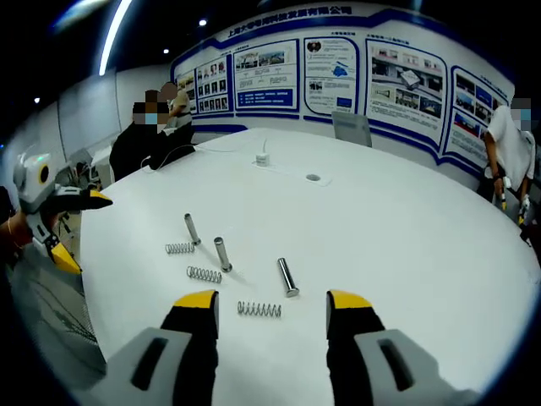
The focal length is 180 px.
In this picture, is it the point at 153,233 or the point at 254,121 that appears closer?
the point at 153,233

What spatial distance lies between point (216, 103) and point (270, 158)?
305.7cm

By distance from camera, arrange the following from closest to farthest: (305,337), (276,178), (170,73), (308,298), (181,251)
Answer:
(305,337) → (308,298) → (181,251) → (276,178) → (170,73)

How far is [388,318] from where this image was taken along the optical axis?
162 millimetres

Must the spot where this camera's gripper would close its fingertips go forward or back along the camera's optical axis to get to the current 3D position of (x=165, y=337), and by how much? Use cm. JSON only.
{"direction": "back", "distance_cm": 7.8}

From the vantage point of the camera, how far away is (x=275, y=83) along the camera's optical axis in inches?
80.07

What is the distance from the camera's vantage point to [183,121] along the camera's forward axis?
2.030m

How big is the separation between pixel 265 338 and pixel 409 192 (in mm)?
550

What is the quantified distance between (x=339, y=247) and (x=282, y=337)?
0.557 ft

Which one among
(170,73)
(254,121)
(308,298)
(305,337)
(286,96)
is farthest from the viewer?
(170,73)

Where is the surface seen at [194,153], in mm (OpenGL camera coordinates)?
(-358, 253, -725)

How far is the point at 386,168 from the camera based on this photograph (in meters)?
0.584

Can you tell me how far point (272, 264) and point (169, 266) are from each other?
16.4cm

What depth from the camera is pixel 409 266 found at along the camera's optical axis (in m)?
0.226

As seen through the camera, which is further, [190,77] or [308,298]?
[190,77]

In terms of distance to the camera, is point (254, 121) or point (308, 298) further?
point (254, 121)

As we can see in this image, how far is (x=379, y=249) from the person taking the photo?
262mm

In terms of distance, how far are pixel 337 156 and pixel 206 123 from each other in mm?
3516

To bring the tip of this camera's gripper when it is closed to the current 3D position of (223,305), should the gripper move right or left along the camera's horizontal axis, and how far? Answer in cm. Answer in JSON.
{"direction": "left", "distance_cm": 6.7}

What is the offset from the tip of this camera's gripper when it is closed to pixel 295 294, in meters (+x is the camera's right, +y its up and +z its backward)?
(0.023, -0.046, -0.080)

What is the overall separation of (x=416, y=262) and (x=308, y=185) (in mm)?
313

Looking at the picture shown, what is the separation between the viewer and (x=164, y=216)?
0.343 meters

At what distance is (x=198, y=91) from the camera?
2902 millimetres

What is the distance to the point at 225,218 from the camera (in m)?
0.340

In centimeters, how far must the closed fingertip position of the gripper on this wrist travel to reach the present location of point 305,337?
9.4

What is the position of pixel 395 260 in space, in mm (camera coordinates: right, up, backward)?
(204, -87, -239)

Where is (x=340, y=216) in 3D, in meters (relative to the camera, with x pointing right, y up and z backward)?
(0.135, -0.014, -0.343)
